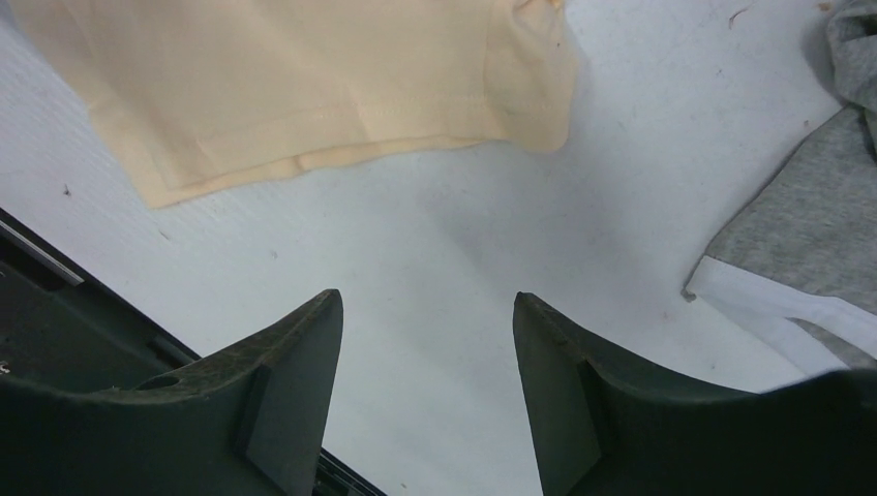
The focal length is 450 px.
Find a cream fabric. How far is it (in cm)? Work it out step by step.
Pixel: (242, 92)
Edges: (86, 103), (569, 103)
Span in the image = 569 − 86 = 483 px
Physical span ≈ 21.3 cm
Depth = focal length × physical span ÷ span in the image = 450 × 21.3 ÷ 483 = 19.8 cm
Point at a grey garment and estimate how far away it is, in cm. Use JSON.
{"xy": [798, 238], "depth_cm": 19.4}
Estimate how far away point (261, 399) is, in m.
0.08
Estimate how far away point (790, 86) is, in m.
0.17
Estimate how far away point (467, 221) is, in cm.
21.3
